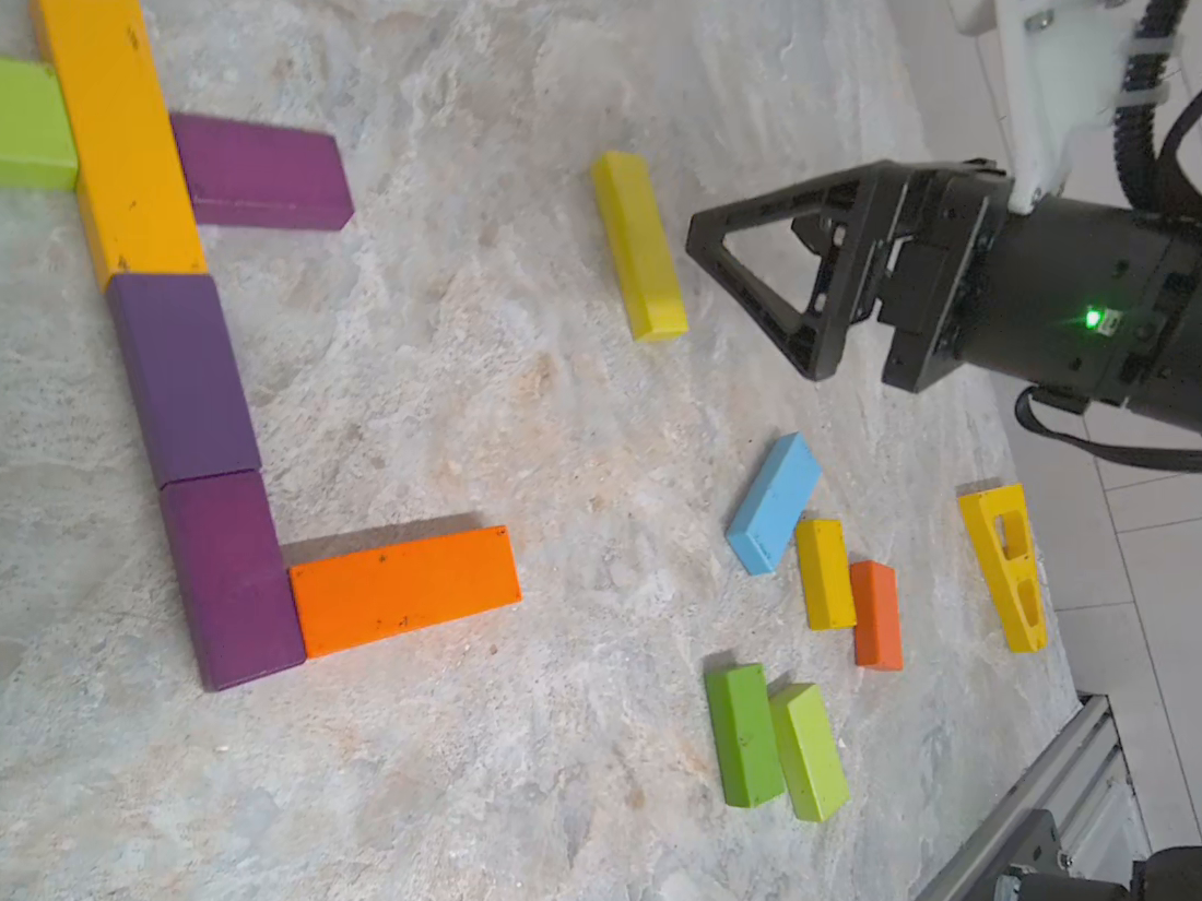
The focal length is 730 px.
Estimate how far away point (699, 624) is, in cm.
35.5
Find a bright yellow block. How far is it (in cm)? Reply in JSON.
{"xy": [992, 511], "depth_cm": 56.7}
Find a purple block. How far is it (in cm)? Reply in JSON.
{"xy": [263, 175], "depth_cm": 24.5}
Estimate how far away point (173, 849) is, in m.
0.205
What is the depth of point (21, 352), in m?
0.205
